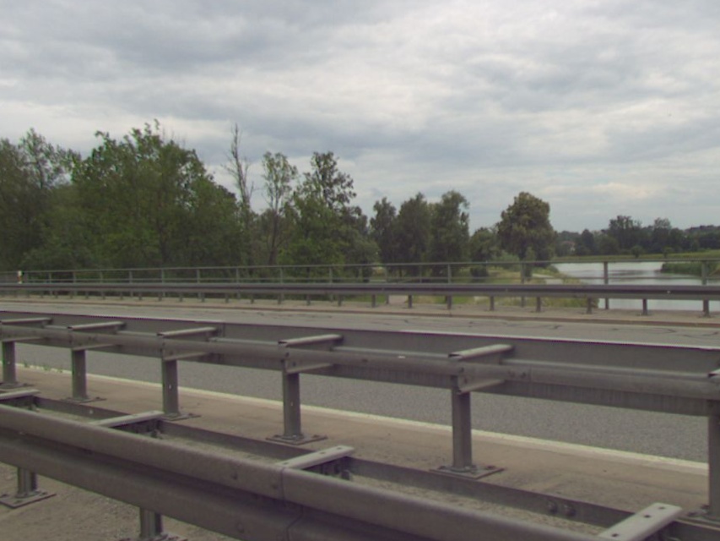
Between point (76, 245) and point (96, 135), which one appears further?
point (76, 245)

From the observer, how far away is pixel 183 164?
6367 cm

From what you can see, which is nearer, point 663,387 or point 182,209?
point 663,387

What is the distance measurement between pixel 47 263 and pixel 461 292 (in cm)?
6601

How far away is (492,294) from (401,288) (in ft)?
9.41

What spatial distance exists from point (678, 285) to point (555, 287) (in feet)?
9.33

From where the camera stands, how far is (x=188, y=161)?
63528 millimetres

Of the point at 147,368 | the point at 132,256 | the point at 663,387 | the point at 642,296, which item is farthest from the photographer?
the point at 132,256

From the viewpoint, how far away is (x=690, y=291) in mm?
16469

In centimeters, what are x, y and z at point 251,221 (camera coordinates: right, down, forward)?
(-820, -358, 6466)

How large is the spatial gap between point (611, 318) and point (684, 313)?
65.4 inches

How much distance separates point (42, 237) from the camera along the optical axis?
80.9 metres

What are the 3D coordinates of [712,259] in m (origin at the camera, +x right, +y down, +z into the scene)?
(7.41, -0.22, 17.31)

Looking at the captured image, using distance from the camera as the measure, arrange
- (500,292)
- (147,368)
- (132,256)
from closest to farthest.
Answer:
(147,368), (500,292), (132,256)

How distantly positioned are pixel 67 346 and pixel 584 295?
1278 centimetres

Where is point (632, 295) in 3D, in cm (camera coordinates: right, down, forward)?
(571, 51, 1733)

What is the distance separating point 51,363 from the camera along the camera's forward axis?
11.1m

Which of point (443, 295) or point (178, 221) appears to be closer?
point (443, 295)

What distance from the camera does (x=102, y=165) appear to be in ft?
211

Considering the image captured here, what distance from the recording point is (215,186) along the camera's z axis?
63882 millimetres

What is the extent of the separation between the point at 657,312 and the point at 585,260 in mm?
2220

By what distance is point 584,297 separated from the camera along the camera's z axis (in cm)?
1814

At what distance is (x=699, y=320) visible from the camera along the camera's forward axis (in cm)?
1622
